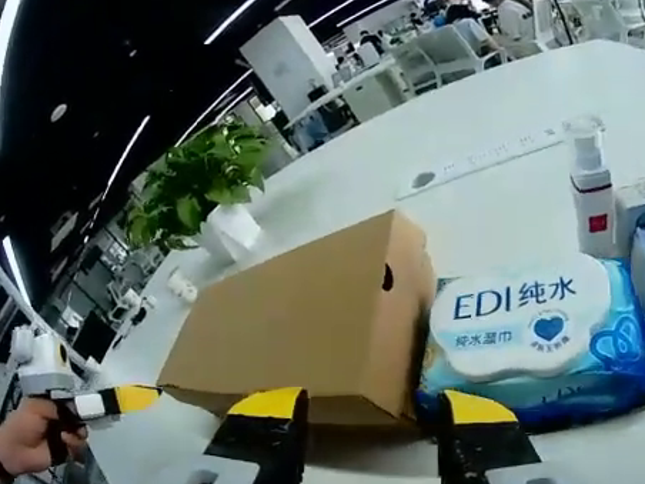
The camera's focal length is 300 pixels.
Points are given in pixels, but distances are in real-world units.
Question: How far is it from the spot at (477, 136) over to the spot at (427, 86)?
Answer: Roughly 2.459 metres

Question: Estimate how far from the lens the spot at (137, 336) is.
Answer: Roughly 0.882 metres

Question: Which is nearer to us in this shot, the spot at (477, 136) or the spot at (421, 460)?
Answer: The spot at (421, 460)

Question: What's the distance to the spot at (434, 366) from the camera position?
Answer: Roughly 0.152 metres

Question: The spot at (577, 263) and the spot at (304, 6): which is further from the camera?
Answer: The spot at (304, 6)

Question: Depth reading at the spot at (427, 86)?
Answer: Roughly 2.422 metres

